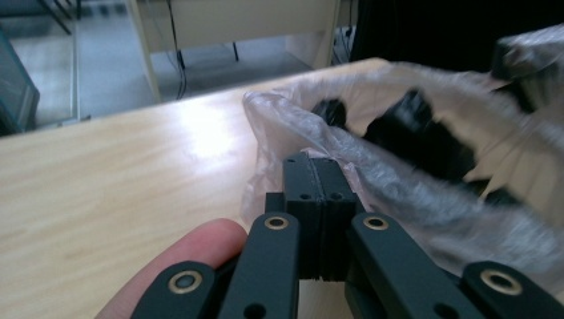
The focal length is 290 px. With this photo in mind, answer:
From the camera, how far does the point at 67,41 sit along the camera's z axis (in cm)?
237.7

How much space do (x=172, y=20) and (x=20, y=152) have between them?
48.11 inches

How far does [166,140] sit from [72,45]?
8.544 feet

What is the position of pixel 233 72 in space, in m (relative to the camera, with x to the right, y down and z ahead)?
(-0.350, -0.628, 2.074)

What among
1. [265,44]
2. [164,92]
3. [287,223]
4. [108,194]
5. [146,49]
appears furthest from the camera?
[265,44]

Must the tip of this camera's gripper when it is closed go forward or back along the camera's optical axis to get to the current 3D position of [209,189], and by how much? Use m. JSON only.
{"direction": "forward", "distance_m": 0.229}

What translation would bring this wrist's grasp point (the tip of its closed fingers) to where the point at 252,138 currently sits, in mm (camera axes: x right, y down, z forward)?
(-53, -38, 308)

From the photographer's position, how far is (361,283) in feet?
0.236

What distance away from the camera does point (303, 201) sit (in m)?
0.081

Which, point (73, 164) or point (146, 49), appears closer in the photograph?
point (73, 164)

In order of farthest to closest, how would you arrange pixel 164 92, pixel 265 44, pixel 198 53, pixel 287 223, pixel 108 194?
pixel 265 44, pixel 198 53, pixel 164 92, pixel 108 194, pixel 287 223

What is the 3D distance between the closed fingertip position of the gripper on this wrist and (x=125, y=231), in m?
0.257

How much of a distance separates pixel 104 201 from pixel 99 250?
0.066 metres

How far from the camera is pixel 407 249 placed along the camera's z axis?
0.204 feet

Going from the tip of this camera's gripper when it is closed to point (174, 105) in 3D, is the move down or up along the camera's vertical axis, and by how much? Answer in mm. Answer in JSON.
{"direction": "up", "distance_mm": 98}

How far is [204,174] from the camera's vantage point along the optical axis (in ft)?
1.187

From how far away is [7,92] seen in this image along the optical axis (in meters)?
1.254

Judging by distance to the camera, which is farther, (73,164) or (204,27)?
(204,27)

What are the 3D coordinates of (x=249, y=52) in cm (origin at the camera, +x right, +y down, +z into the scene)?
(-26.9, -88.2, 236.9)

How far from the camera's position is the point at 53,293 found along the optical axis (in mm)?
246

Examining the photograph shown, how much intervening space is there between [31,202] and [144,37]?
1316mm

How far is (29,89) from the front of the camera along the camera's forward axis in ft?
4.831

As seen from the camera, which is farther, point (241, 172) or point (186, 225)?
point (241, 172)

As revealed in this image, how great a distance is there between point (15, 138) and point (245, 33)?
4.624 ft

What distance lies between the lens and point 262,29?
65.42 inches

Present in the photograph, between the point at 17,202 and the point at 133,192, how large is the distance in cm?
12.1

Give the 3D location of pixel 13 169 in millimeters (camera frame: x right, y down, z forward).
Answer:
(-333, 12, 356)
